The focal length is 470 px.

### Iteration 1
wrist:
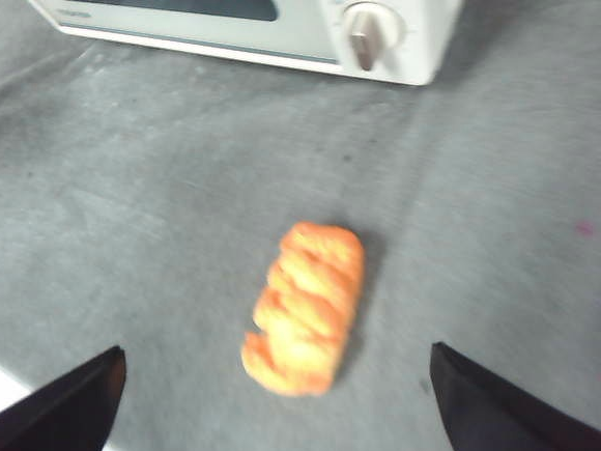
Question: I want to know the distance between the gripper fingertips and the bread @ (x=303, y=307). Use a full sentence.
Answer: The distance from the fingertips to the bread @ (x=303, y=307) is 157 mm.


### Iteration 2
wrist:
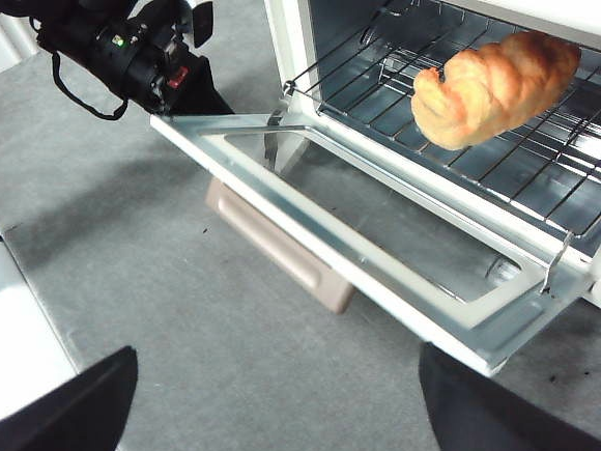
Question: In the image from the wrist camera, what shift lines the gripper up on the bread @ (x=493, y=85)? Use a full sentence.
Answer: Relative to where the gripper currently aims, the bread @ (x=493, y=85) lies 135 mm right and 60 mm up.

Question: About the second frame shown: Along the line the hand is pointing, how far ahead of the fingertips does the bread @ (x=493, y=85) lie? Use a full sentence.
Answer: Ignoring sideways offset, the bread @ (x=493, y=85) is ahead of the fingertips along the approach axis by 209 mm.

